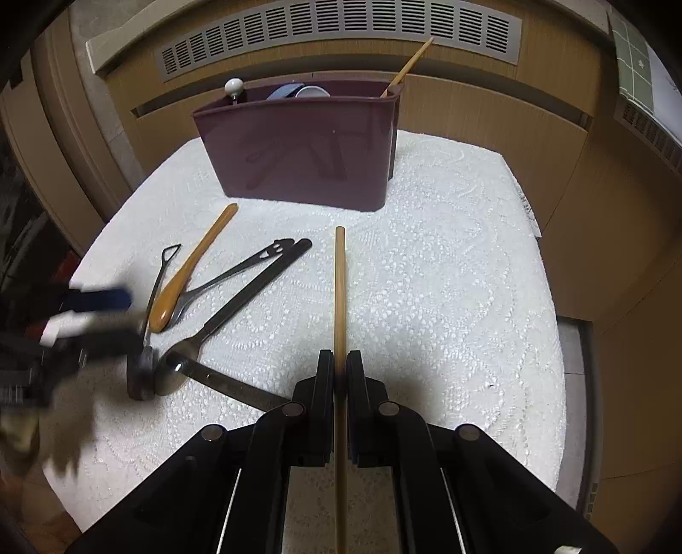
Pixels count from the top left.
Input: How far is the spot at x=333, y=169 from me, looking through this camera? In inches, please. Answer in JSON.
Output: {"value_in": 7.8}
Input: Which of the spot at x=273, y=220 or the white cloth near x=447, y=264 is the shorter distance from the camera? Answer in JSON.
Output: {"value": "white cloth near x=447, y=264"}
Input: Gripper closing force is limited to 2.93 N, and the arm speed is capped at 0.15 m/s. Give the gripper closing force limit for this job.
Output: The gripper closing force is limited to 2.93 N.
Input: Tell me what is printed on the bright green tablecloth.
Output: The tablecloth is white, not green.
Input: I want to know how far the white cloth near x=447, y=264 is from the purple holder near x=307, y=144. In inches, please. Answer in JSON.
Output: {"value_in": 5.7}
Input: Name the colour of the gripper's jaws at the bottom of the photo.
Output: Black
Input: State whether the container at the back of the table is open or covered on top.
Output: Open on top
